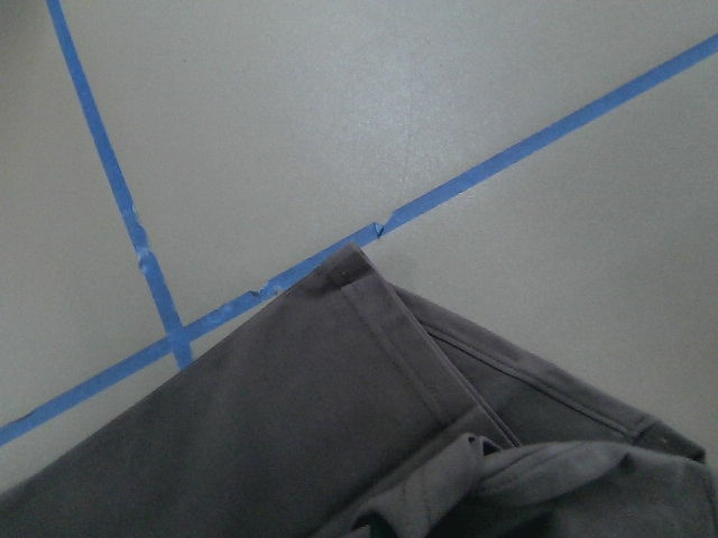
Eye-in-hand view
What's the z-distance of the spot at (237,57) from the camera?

35.6 centimetres

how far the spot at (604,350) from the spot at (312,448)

14.7 centimetres

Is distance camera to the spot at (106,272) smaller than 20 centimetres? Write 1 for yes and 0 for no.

0

